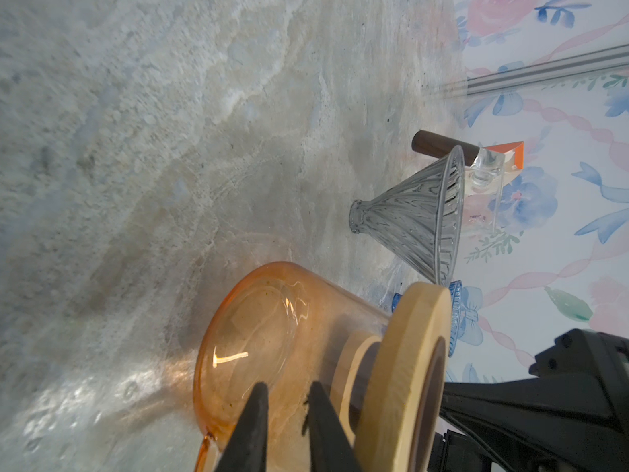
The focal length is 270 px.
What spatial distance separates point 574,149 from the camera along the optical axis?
696 mm

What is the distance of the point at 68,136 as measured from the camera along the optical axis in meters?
0.08

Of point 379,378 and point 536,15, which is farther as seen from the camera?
point 536,15

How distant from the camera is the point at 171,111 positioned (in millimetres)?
112

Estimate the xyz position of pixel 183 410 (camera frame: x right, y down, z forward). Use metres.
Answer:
(-0.066, 0.083, 0.130)

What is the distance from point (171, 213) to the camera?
116 millimetres

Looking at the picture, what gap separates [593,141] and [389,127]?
0.65 meters

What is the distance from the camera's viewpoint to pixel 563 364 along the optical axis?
181mm

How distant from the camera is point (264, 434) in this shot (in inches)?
2.89

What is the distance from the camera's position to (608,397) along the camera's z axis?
14.8 centimetres

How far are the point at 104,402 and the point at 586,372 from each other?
0.24 metres

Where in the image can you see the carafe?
(264, 328)

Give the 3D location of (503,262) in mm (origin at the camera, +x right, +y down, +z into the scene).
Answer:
(479, 63, 743)

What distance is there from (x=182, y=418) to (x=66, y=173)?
117mm

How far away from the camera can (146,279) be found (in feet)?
0.36

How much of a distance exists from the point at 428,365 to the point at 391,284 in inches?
11.74

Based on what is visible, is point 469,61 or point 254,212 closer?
point 254,212

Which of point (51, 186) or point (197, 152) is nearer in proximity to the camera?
point (51, 186)
